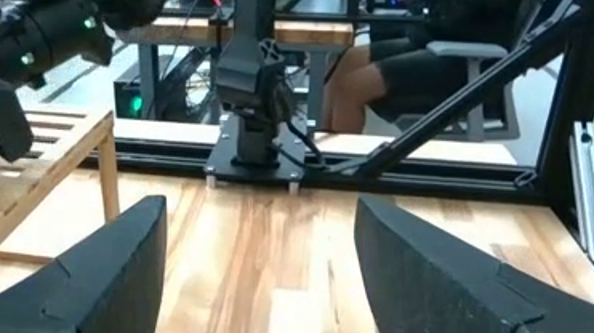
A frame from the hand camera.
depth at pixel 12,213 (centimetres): 30
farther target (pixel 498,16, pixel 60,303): pixel 498,16
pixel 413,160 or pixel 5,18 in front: pixel 5,18
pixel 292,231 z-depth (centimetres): 60
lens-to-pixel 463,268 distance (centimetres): 8
